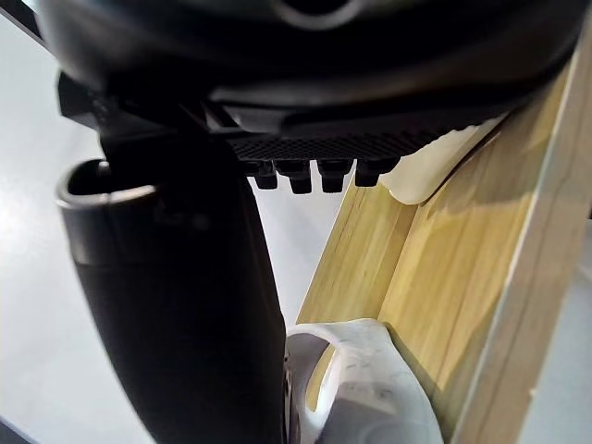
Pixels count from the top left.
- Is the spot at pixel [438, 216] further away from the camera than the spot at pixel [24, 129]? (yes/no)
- no
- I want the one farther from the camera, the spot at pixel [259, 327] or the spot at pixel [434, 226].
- I'd go with the spot at pixel [434, 226].
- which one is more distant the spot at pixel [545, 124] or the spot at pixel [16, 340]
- The spot at pixel [16, 340] sits farther back.
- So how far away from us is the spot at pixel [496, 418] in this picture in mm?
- About 75 mm.
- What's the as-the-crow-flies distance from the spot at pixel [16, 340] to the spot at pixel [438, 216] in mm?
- Estimated: 761 mm.
